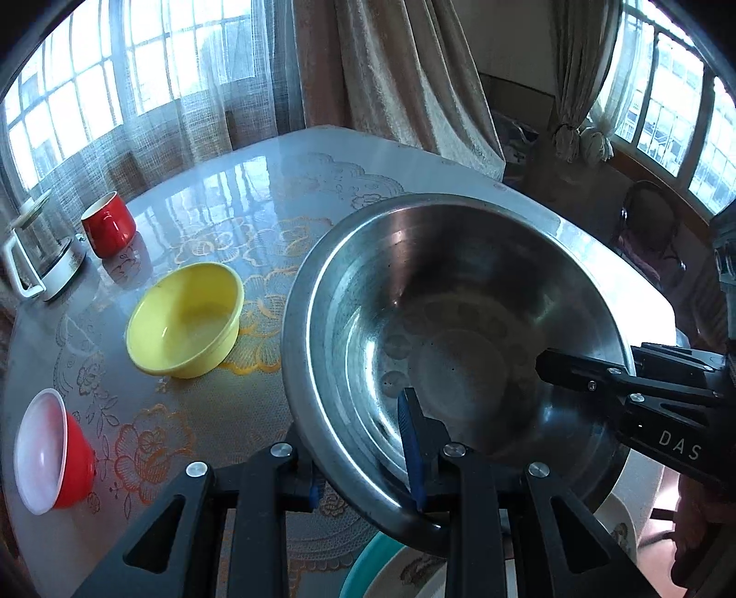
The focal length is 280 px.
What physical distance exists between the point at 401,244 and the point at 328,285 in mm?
52

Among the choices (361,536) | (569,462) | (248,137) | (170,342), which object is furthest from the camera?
(248,137)

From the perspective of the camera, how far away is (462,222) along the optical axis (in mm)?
146

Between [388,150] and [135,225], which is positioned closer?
[135,225]

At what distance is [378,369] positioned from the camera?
14.9 centimetres

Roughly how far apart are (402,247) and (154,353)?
0.217 meters

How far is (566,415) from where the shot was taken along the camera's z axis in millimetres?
123

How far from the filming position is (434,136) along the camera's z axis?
827mm

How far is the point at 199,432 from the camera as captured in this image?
173 millimetres

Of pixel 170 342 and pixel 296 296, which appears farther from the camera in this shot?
pixel 170 342

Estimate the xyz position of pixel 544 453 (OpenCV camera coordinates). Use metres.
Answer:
(0.097, 0.072, 0.118)

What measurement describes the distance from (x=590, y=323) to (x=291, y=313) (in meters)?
0.164

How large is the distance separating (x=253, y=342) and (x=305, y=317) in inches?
5.77

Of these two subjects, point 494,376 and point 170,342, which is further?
point 170,342

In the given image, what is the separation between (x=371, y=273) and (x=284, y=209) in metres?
0.280

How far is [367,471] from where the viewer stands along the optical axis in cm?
7.5

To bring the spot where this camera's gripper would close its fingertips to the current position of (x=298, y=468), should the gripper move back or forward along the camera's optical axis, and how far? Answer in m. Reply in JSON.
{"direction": "back", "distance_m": 0.057}

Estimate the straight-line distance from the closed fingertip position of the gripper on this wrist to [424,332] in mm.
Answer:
55

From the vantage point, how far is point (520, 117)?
4.651ft

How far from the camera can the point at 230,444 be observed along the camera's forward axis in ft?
0.560

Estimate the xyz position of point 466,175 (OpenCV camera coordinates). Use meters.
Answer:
(0.189, -0.272, 0.454)

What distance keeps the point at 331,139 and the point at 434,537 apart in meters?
0.727

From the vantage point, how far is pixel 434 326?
0.542 feet

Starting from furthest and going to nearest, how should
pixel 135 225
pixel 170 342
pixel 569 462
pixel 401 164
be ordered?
1. pixel 401 164
2. pixel 135 225
3. pixel 170 342
4. pixel 569 462

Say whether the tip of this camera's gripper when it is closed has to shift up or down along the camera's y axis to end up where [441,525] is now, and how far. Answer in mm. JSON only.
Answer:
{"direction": "down", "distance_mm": 25}

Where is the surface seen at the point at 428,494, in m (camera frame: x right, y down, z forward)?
(0.017, 0.045, 0.063)

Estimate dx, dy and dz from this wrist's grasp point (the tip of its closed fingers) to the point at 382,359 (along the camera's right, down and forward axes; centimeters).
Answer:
(1.0, -1.4, 2.1)
